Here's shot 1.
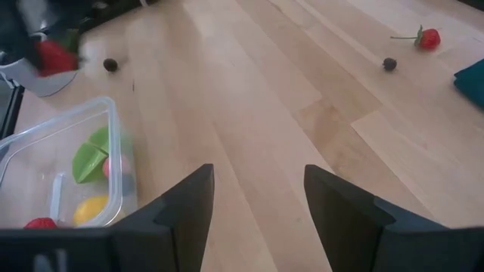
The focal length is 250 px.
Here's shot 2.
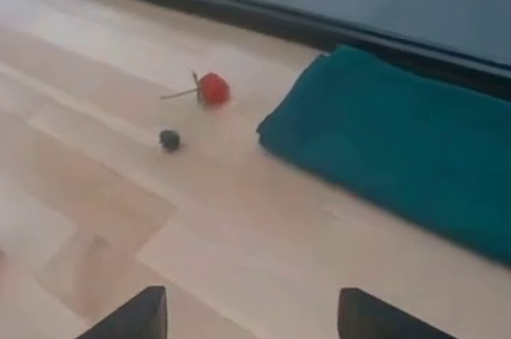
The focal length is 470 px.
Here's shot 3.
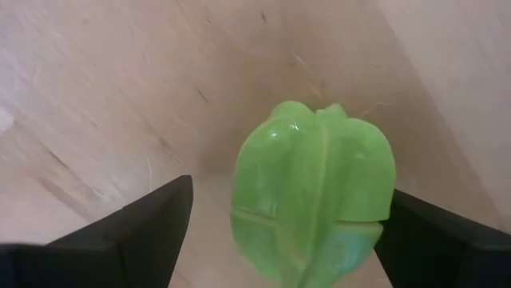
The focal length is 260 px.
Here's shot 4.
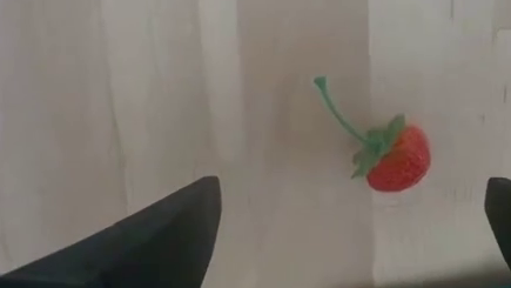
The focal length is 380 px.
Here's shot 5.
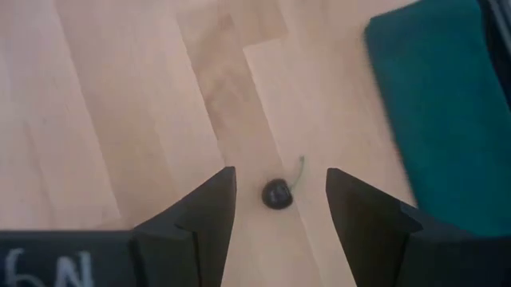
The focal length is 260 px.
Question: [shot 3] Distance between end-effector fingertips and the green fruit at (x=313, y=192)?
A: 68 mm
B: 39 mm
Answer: B: 39 mm

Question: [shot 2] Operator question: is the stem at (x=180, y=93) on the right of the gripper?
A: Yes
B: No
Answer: B: No

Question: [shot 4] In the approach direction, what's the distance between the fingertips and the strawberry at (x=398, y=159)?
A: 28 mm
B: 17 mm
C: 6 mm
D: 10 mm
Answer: A: 28 mm

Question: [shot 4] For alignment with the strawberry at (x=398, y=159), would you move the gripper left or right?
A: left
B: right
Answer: B: right

